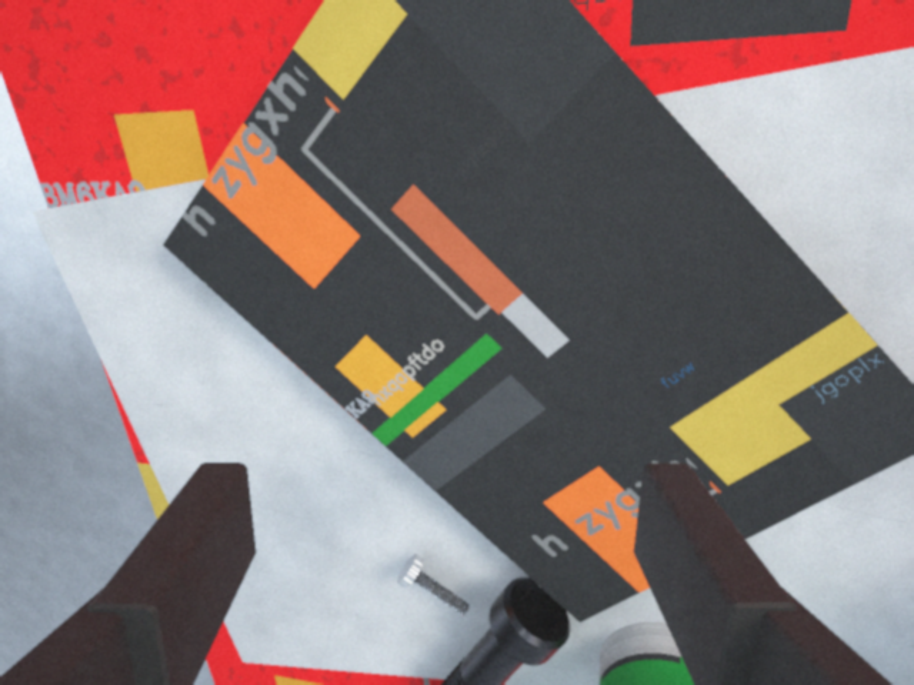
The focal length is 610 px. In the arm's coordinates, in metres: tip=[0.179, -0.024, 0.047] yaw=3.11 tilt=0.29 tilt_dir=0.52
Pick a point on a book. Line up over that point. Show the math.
Book: at (534, 286)
Spot straight below the gripper: (510, 336)
Error right in the picture ≈ 0.007 m
Error up in the picture ≈ 0.018 m
Picture right, in the arm's axes = (cos(yaw), sin(yaw)) = (cos(3.11), sin(3.11)) = (-1.000, 0.032)
Picture up, in the arm's axes = (-sin(yaw), cos(yaw)) = (-0.032, -1.000)
Move = error right · picture right + error up · picture up = 0.007 · (-1.000, 0.032) + 0.018 · (-0.032, -1.000) = (-0.008, -0.018) m
Goal = tip + move = (0.179, -0.024) + (-0.008, -0.018) = (0.171, -0.042) m
Distance to move = √((-0.008)² + (-0.018)²) = 0.01970 m
Lined up already (within 0.02 m)? 0.01970 < 0.02, so yes
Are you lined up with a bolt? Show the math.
Bolt: at (514, 635)
Spot straight below the gripper: (510, 336)
Error right in the picture ≈ 0.010 m
Error up in the picture ≈ -0.120 m
Picture right, in the arm's axes = (cos(yaw), sin(yaw)) = (cos(3.11), sin(3.11)) = (-1.000, 0.032)
Picture up, in the arm's axes = (-sin(yaw), cos(yaw)) = (-0.032, -1.000)
Move = error right · picture right + error up · picture up = 0.010 · (-1.000, 0.032) + (-0.120) · (-0.032, -1.000) = (-0.006, 0.120) m
Goal = tip + move = (0.179, -0.024) + (-0.006, 0.120) = (0.173, 0.096) m
Distance to move = √((-0.006)² + 0.120²) = 0.120 m
Lined up (within 0.02 m)? 0.120 ≥ 0.02, so no
